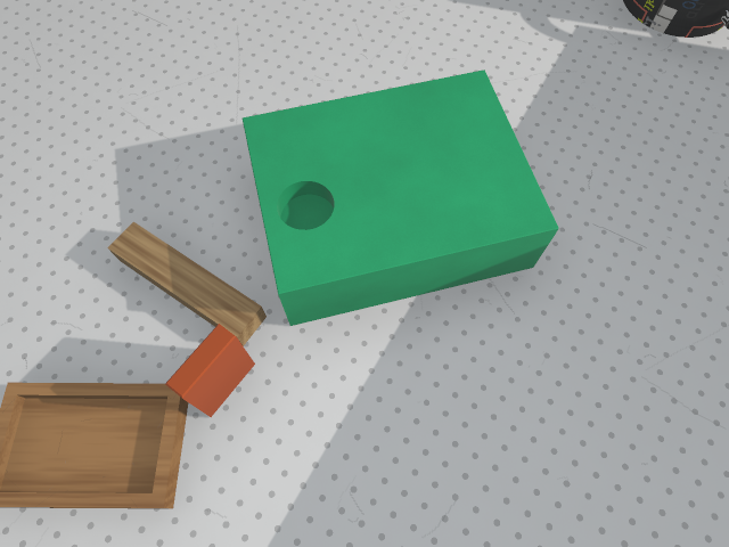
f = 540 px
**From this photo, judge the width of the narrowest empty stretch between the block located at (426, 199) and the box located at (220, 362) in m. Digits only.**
0.030

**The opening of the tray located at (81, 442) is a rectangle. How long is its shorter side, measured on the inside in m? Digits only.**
0.049

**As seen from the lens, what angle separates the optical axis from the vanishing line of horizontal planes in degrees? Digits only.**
65

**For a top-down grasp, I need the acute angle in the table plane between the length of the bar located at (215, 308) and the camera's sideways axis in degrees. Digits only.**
34

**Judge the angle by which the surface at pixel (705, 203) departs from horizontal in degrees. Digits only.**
0

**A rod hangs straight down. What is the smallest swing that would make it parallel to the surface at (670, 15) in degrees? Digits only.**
3

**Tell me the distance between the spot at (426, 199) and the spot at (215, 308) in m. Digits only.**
0.135

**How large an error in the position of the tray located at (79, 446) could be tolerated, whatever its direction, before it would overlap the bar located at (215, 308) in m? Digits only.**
0.037

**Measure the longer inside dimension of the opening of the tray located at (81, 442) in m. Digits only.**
0.082

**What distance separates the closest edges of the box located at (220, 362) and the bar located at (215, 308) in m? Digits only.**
0.004

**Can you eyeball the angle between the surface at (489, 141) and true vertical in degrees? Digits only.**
90

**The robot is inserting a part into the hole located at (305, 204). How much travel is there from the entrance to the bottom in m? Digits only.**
0.014

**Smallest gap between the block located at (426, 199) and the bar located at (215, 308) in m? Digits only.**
0.013

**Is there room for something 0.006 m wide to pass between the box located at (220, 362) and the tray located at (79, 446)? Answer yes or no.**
No

